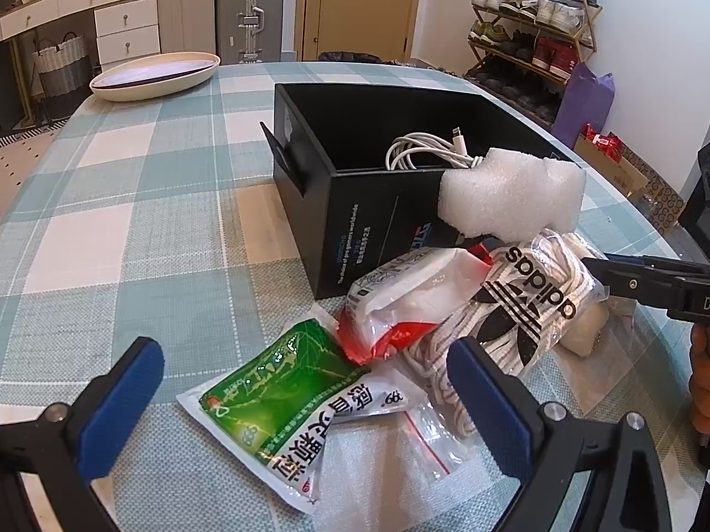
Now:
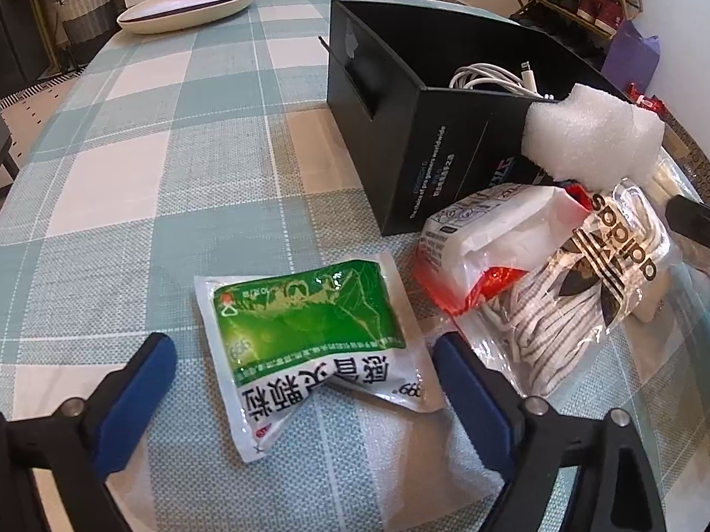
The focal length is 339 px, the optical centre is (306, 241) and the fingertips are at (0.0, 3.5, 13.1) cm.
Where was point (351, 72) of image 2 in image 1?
[287, 154]
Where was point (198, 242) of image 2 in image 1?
[156, 307]
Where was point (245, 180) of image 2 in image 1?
[197, 252]
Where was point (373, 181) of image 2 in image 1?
[306, 252]
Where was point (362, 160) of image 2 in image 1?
[298, 233]
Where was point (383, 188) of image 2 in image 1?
[312, 259]
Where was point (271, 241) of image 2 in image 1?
[217, 306]
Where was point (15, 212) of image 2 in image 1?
out of view
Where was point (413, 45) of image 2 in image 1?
[348, 123]
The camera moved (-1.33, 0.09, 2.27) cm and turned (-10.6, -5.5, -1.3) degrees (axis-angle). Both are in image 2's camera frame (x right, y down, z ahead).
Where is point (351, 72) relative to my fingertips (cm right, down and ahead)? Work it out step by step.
Match in image 1: (287, 154)
Lens distortion: too large to triangulate
Depth ~ 15.5 cm
Right of the camera ~ 2.2 cm
Down from the camera ~ -8.5 cm
From the fingertips = (right, down, depth) - fingertips = (2.2, -8.5, 15.5) - (0.0, 3.5, 13.1) = (2.2, -12.0, 2.4) cm
Between the fingers? no
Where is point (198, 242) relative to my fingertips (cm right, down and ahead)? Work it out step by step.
Match in image 1: (156, 307)
Lens distortion: small
With the camera's turn undone = (156, 307) rotated by (10.6, 5.5, 1.3) degrees = (195, 239)
Parallax in x = 195 - 198 = -3 px, too small to triangulate
Depth ~ 14.8 cm
Right of the camera ~ -4.9 cm
Down from the camera ~ 0.1 cm
From the fingertips = (right, down, depth) - fingertips = (-4.9, 0.1, 14.8) - (0.0, 3.5, 13.1) = (-4.9, -3.4, 1.7) cm
Between the fingers? no
